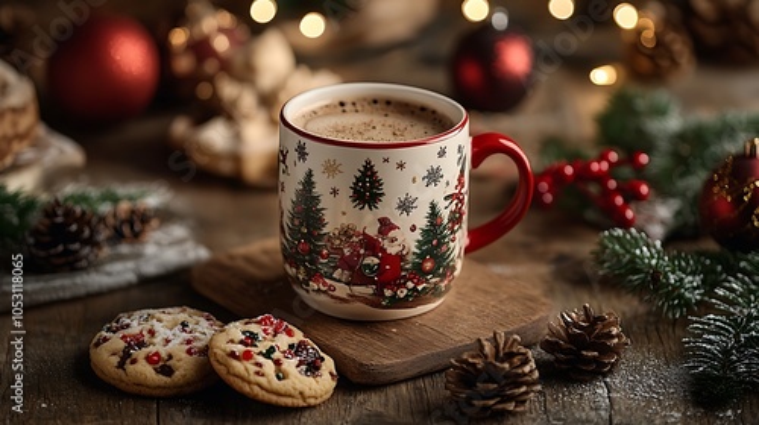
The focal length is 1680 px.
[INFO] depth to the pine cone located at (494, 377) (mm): 721
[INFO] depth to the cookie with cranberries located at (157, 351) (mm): 734
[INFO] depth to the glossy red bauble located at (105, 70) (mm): 1001
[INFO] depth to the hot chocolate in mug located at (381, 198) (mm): 742
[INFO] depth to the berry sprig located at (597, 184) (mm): 936
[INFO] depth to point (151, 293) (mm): 835
